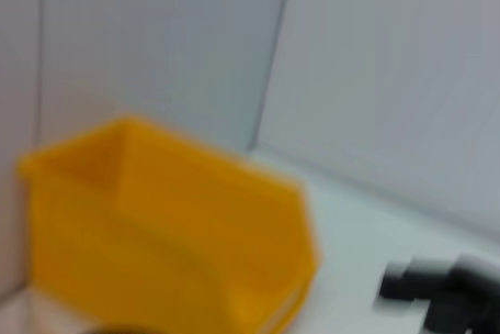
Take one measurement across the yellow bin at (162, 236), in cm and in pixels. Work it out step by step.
Real size ≈ 24.7 cm
Opposite edges: (22, 162), (299, 306)
Apparent size = √((299 − 22)² + (306 − 162)²) = 312 px
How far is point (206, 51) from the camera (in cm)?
68.3
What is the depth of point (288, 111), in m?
0.864
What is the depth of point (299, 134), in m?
0.868
